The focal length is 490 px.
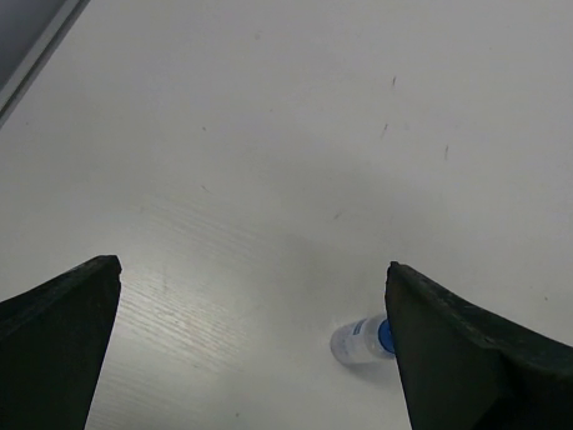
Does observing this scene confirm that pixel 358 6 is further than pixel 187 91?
Yes

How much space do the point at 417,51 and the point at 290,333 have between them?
1.032 feet

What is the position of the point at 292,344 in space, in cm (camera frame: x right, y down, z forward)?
(0.5, 10.2, 38.8)

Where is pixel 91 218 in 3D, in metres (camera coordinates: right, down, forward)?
(-0.156, 0.003, 0.387)

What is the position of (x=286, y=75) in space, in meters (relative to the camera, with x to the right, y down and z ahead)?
(0.000, -0.132, 0.466)

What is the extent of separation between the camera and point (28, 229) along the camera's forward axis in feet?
1.227

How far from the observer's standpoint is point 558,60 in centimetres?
54.2

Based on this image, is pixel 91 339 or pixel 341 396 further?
pixel 341 396

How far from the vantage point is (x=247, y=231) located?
409mm

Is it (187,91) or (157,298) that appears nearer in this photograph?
(157,298)

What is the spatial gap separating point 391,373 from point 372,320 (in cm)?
9.8

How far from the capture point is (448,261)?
438 millimetres

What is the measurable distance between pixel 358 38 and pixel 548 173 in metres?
0.231

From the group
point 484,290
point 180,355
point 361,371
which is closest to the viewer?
point 180,355

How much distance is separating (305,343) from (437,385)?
0.970 feet

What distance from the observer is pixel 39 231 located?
37.5 cm

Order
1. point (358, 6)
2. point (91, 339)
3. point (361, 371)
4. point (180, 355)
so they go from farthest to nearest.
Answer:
point (358, 6)
point (361, 371)
point (180, 355)
point (91, 339)

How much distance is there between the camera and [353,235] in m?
0.428

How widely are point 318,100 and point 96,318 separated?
1.212 feet

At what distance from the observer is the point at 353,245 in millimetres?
425

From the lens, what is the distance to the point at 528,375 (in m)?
0.068

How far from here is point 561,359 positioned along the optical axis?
0.250 feet

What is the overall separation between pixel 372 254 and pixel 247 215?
0.369 feet
